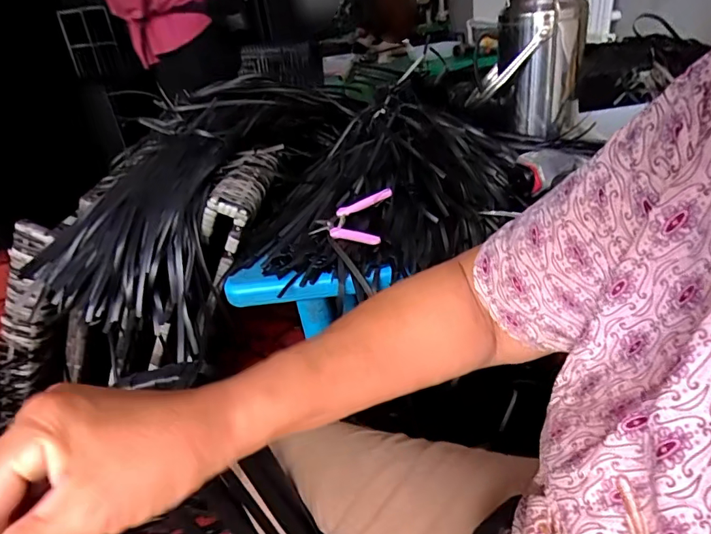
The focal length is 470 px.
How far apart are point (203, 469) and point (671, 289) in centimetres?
23.9

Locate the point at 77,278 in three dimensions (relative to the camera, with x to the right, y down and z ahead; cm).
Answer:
(-41.1, 1.7, 70.0)

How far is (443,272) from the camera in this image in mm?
356

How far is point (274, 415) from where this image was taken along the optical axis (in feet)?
0.808

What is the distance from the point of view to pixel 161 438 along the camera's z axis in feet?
0.699

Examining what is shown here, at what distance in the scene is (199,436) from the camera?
223 mm

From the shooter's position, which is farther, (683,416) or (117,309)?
(117,309)

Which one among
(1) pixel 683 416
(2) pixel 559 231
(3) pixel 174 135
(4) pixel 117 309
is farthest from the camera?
(3) pixel 174 135

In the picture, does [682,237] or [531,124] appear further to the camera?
[531,124]

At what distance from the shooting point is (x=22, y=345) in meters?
0.891

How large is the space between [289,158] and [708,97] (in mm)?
815

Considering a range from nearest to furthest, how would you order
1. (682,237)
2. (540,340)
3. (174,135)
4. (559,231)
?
(682,237)
(559,231)
(540,340)
(174,135)

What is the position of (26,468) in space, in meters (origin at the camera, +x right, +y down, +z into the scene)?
(-0.137, 0.084, 0.197)

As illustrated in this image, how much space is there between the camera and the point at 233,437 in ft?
0.762

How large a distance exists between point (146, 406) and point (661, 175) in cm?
26.4

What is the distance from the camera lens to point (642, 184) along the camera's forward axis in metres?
0.225

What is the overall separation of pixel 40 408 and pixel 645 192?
295 millimetres

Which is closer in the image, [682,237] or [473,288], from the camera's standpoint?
[682,237]

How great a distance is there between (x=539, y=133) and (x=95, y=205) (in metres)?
0.804

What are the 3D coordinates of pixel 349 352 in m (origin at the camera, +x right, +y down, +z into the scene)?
(-0.003, 0.053, 0.287)

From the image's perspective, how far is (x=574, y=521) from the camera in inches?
8.76

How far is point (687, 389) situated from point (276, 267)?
0.595 m

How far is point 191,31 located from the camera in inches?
56.11
